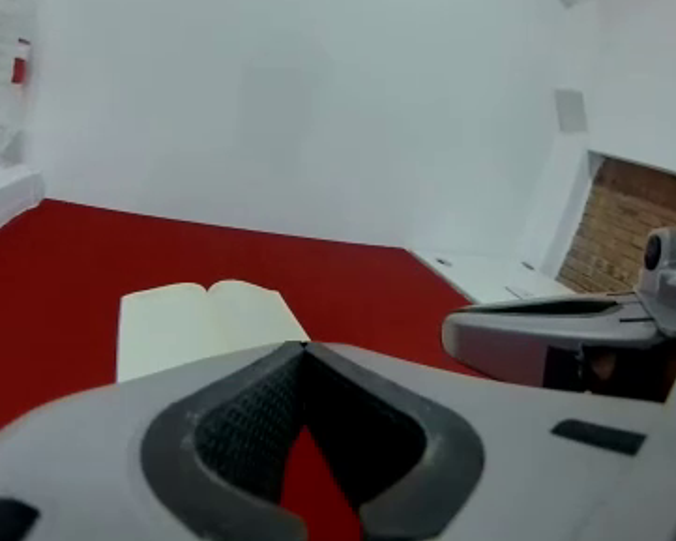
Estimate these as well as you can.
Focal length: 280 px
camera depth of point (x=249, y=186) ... 0.74 meters.
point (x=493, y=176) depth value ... 1.10 meters.
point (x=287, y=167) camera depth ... 0.75 meters.
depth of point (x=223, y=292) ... 0.47 meters.
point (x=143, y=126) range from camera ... 0.55 meters.
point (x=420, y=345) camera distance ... 0.58 meters.
